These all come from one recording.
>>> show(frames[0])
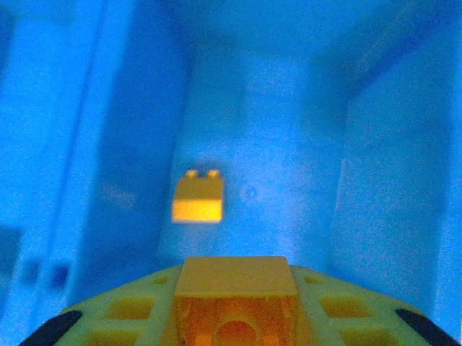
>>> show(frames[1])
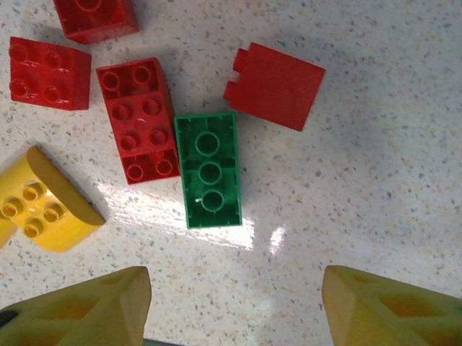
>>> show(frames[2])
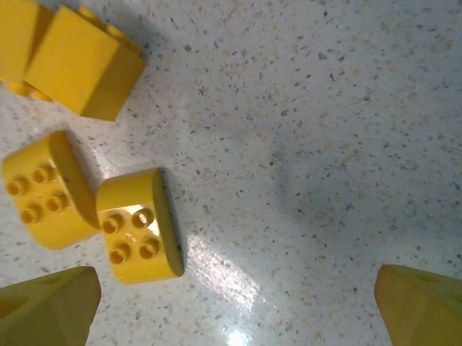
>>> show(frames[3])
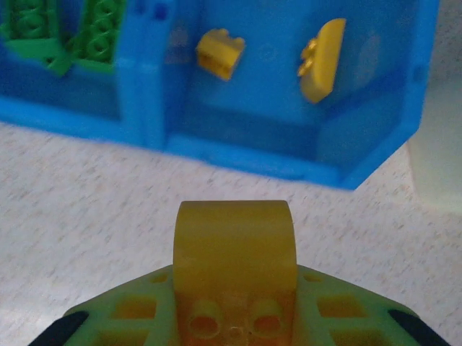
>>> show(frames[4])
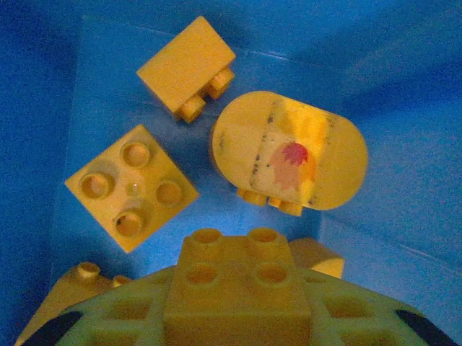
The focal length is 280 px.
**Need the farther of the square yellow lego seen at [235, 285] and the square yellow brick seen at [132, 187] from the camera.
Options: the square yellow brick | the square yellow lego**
the square yellow brick

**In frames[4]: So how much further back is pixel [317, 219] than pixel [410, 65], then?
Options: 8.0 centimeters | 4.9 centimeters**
4.9 centimeters

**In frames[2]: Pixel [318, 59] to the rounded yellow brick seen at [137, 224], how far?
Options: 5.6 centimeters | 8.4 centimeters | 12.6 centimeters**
12.6 centimeters

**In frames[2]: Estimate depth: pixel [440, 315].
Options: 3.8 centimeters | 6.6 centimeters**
6.6 centimeters

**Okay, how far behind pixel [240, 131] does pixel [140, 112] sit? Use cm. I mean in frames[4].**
2.4 centimeters

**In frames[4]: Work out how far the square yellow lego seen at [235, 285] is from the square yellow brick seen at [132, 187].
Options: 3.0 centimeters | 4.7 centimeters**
4.7 centimeters

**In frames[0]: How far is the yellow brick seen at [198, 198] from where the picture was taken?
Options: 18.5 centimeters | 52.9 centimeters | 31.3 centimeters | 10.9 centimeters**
18.5 centimeters

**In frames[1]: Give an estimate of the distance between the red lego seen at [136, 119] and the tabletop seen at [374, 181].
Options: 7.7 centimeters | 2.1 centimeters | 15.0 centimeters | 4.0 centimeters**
15.0 centimeters

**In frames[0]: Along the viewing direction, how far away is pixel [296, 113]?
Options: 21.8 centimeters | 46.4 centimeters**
21.8 centimeters

